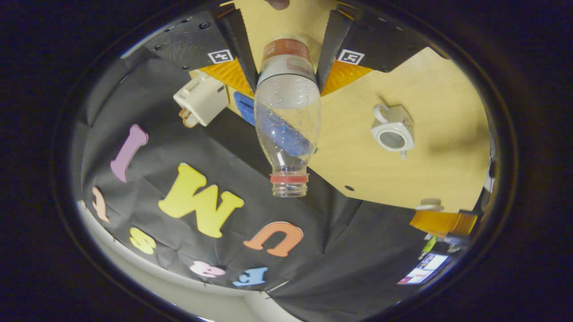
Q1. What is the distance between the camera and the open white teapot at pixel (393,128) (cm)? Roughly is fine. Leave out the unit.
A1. 17

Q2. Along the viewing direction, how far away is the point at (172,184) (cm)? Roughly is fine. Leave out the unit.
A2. 51

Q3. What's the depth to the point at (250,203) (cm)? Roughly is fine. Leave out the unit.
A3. 67

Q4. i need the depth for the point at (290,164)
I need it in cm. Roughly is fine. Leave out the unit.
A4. 11

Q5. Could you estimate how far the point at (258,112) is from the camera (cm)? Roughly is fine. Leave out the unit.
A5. 11

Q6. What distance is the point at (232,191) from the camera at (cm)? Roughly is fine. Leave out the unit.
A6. 63

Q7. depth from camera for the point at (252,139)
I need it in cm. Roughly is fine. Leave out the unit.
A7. 67

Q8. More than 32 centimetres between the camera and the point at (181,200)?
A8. Yes.

